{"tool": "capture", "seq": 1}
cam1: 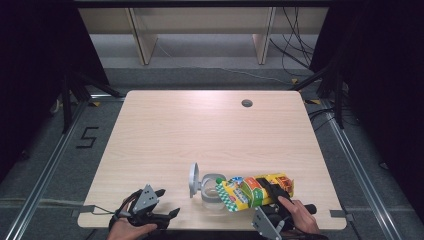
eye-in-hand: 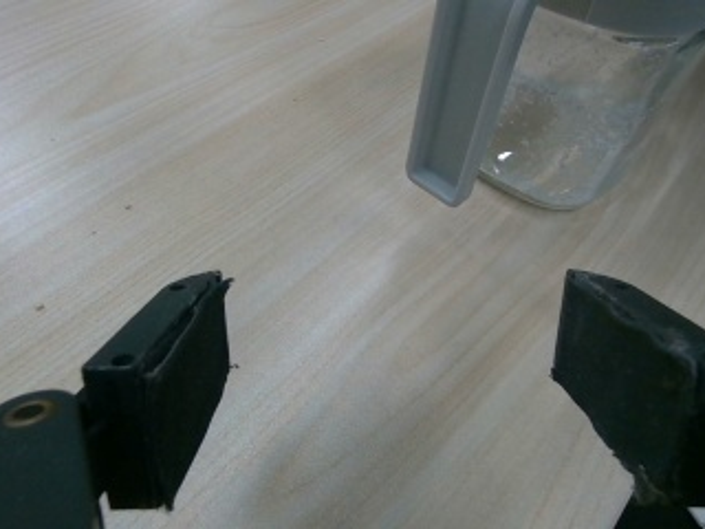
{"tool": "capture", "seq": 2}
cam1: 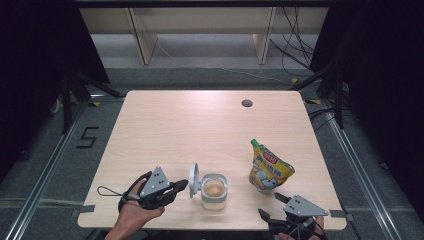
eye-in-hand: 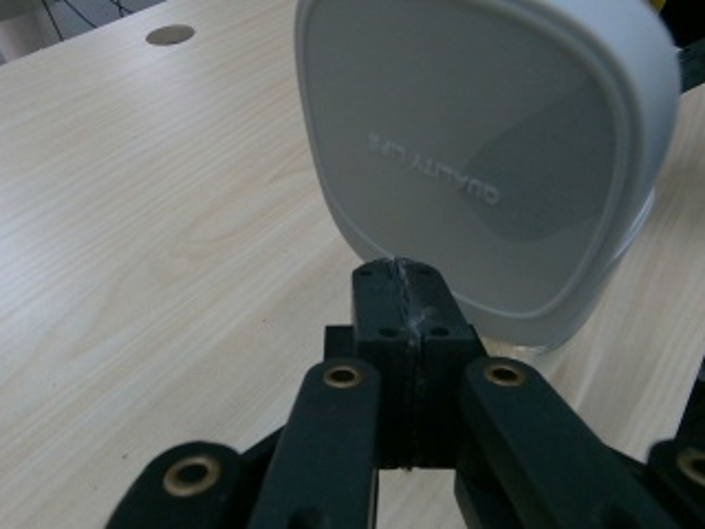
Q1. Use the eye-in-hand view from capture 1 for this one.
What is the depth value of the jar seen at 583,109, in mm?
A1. 145

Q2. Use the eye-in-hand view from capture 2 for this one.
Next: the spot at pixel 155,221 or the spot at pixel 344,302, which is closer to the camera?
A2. spot at pixel 344,302

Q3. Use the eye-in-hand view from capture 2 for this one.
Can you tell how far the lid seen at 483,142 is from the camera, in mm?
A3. 128

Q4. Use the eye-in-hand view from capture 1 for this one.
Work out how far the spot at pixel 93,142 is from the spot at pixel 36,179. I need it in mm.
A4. 27

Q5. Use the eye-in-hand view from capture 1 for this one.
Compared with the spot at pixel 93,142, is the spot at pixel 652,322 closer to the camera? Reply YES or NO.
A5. YES

